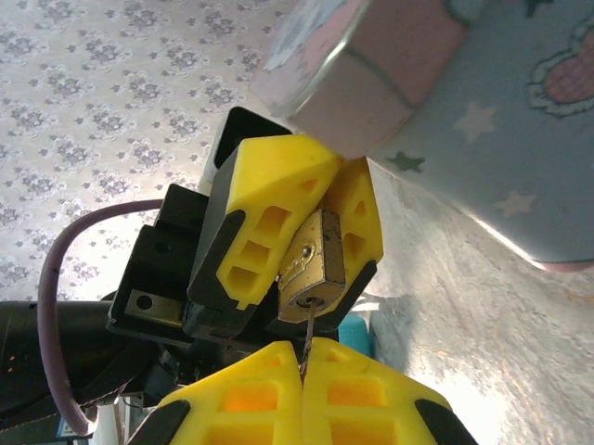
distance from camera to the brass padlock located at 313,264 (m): 0.104
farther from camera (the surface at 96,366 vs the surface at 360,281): surface at 96,366
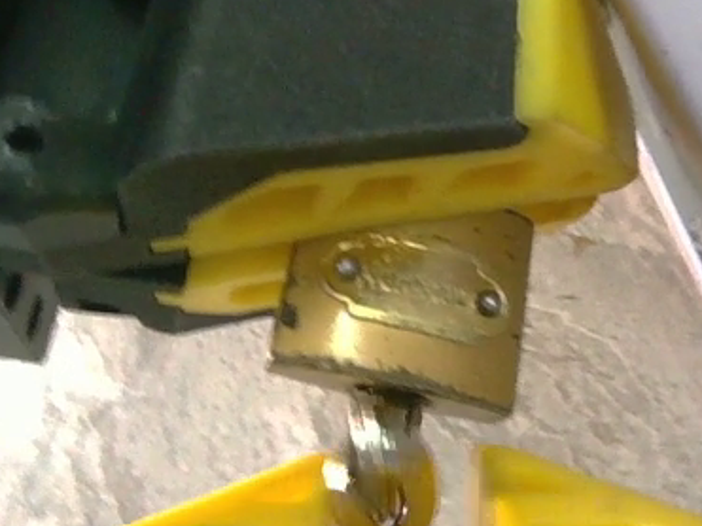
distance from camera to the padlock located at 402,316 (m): 0.085
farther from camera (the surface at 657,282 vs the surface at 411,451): surface at 657,282
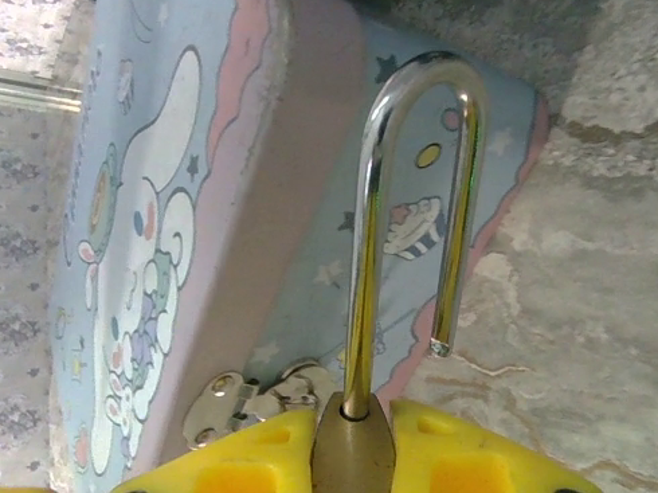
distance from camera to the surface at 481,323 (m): 0.137
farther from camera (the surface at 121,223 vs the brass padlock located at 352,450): surface at 121,223
